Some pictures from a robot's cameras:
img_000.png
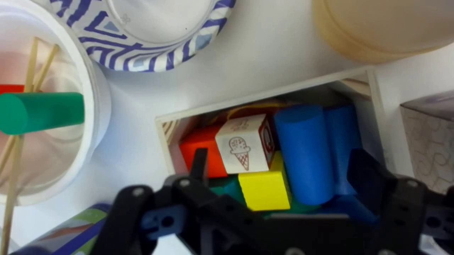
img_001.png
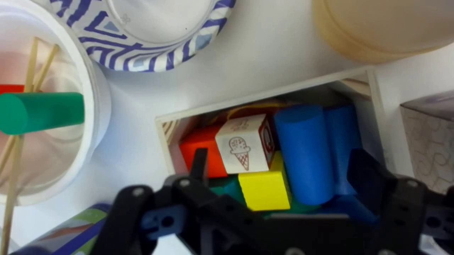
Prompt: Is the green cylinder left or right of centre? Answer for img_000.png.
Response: Left

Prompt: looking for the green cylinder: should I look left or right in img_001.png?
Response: Left

